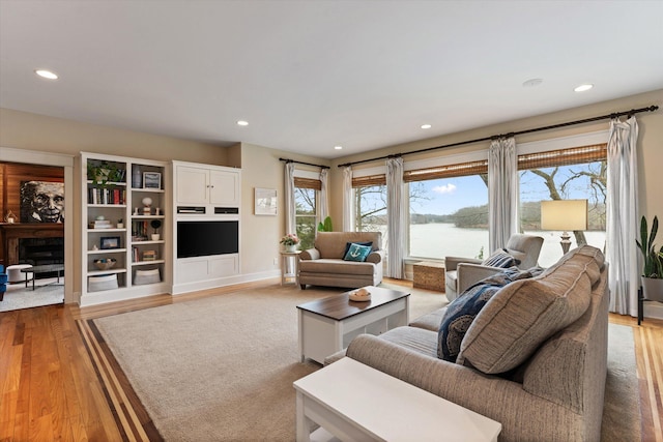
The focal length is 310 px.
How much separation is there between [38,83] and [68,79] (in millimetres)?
413

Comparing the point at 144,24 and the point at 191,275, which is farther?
the point at 191,275

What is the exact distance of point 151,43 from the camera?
2500mm

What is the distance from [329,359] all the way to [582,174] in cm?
439

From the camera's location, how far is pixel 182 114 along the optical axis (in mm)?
4156

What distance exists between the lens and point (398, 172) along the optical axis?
19.2ft

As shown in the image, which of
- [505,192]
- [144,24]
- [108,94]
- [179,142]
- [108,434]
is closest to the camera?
[108,434]

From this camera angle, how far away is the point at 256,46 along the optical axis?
254 centimetres

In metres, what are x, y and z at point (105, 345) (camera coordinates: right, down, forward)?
(-2.11, 1.16, 2.86)

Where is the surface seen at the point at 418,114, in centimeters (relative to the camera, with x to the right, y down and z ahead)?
(119, -146, 421)

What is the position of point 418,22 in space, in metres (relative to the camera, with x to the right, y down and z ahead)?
(0.63, -1.44, 2.23)

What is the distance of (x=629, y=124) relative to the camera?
140 inches

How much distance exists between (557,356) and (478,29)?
2359 mm

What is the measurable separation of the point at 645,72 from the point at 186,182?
588 cm

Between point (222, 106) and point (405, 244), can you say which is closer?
point (222, 106)

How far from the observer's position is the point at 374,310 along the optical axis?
2.55m

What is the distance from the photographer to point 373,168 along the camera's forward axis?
20.9 ft

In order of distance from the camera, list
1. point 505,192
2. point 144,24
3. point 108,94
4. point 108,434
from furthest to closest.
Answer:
point 505,192 → point 108,94 → point 144,24 → point 108,434

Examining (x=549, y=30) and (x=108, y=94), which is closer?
(x=549, y=30)

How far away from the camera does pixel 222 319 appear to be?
140 inches

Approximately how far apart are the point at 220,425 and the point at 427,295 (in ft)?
11.6

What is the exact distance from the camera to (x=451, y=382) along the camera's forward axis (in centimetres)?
108

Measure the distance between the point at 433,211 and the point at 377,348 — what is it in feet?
15.5
